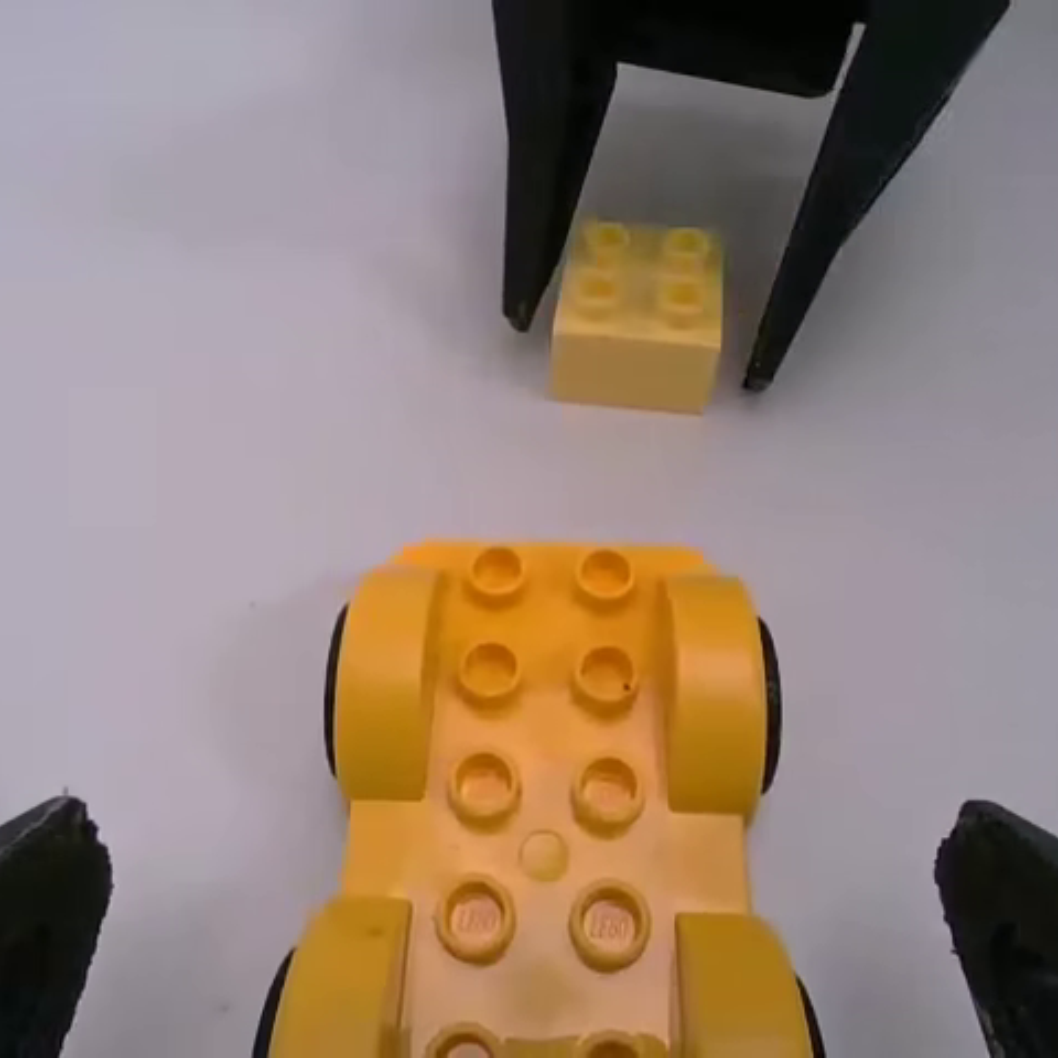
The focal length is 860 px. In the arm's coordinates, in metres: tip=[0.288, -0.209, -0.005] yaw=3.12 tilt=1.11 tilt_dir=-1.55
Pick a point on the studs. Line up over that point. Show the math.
Studs: at (483, 787)
Spot straight below the gripper: (524, 884)
Error right in the image ≈ -0.005 m
Error up in the image ≈ 0.013 m
Image right, in the arm's axes = (cos(yaw), sin(yaw)) = (cos(3.12), sin(3.12)) = (-1.000, 0.022)
Image up, in the arm's axes = (-sin(yaw), cos(yaw)) = (-0.022, -1.000)
Move = error right × image right + error up × image up = -0.005 × (-1.000, 0.022) + 0.013 × (-0.022, -1.000) = (0.005, -0.013) m
Target = tip + move = (0.288, -0.209) + (0.005, -0.013) = (0.293, -0.222) m
Distance to move = √(0.005² + (-0.013)²) = 0.014 m
Lined up before the move (within 0.02 m)? 0.014 < 0.02, so yes
